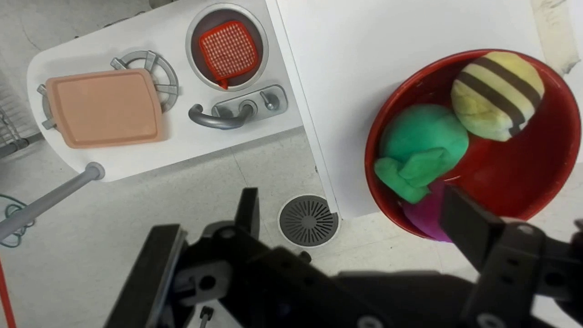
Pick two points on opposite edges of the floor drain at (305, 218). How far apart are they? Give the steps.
Real size ≈ 22.7 cm
Endpoints: (291, 199), (324, 243)
Size in pixels = sqrt((324 - 291)^2 + (243 - 199)^2) = 55 px
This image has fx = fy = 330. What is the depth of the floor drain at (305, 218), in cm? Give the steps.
Distance from the camera = focal length * real size / size in pixels = 330 * 22.7 / 55 = 136.2 cm
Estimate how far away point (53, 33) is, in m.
1.113
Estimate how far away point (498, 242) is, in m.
0.103
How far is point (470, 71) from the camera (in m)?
0.221
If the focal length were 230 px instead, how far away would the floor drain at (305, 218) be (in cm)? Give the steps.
Distance from the camera = focal length * real size / size in pixels = 230 * 22.7 / 55 = 94.9 cm
